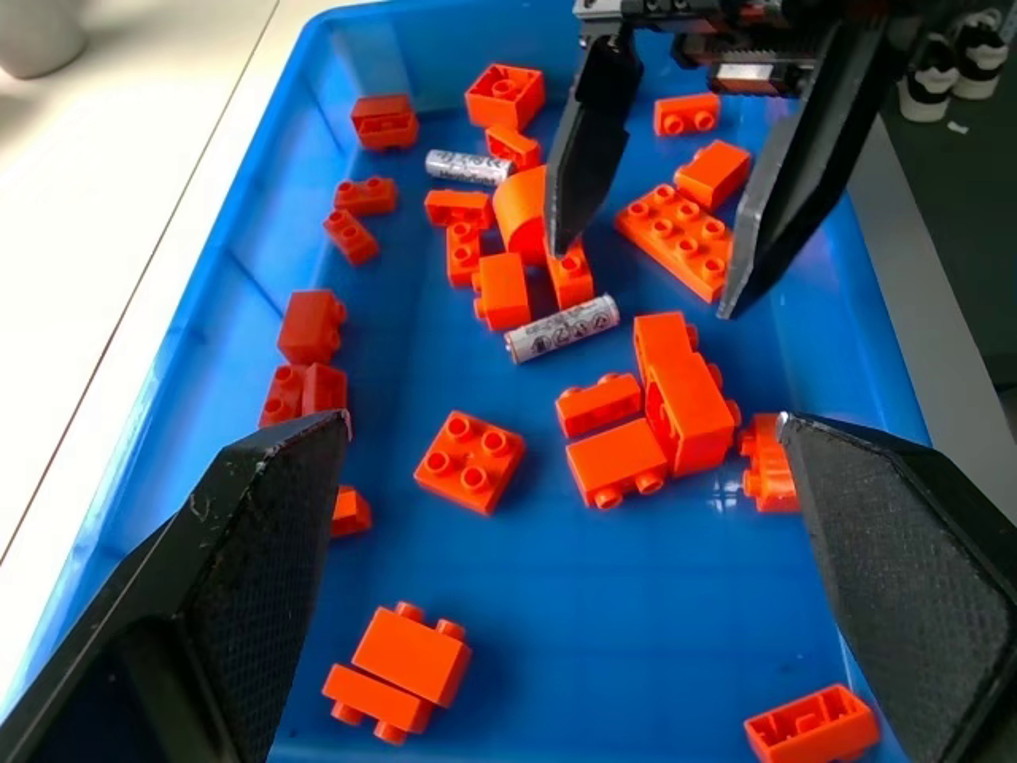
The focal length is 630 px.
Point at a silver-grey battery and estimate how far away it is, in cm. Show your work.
Location: (595, 317)
Endpoints: (509, 349), (616, 308)
Span in the image = sqrt((616 - 509)^2 + (349 - 308)^2) = 115 px
Actual span: about 4.5 cm
Distance = focal length * actual span / span in the image = 630 * 4.5 / 115 = 24.7 cm
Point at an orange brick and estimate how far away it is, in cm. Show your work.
Location: (467, 468)
Endpoints: (433, 442), (510, 481)
Span in the image = sqrt((510 - 433)^2 + (481 - 442)^2) = 86 px
Actual span: about 3.1 cm
Distance = focal length * actual span / span in the image = 630 * 3.1 / 86 = 22.7 cm
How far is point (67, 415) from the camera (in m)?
0.272
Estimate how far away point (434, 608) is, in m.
0.205
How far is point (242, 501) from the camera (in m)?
0.066
